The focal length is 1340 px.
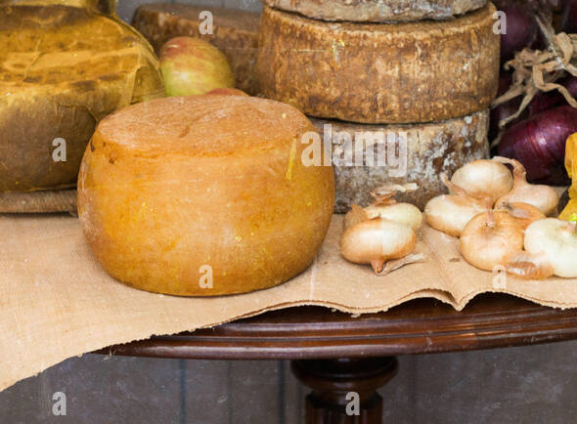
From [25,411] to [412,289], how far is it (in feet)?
3.14

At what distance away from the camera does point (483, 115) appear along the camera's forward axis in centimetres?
145

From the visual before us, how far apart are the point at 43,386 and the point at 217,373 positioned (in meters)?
0.26

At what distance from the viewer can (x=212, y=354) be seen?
3.95 ft

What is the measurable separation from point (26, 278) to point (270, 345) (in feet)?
0.88

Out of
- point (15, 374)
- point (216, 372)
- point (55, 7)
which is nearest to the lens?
point (15, 374)

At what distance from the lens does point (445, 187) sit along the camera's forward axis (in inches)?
55.9

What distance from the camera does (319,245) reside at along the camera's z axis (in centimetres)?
129

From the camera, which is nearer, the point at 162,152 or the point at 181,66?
the point at 162,152

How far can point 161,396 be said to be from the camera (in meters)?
2.07

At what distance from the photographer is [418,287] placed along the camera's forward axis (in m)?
1.25

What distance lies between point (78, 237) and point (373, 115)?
0.33 meters

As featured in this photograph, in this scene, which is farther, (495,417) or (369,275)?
(495,417)

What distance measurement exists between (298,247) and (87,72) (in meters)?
0.34

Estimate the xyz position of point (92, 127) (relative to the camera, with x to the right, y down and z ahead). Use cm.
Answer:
(-21, -9, 143)

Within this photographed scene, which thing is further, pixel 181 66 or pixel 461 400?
pixel 461 400

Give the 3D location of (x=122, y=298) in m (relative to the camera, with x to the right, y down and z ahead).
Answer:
(-0.15, 0.08, 1.26)

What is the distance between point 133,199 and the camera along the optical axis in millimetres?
1226

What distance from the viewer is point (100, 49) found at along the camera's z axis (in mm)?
1482

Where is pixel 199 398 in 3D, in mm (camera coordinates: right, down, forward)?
(-136, 288, 2079)

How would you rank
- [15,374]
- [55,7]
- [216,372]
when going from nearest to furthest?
[15,374]
[55,7]
[216,372]

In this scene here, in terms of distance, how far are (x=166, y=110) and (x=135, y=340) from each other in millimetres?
253

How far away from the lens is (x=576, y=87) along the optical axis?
1536 mm
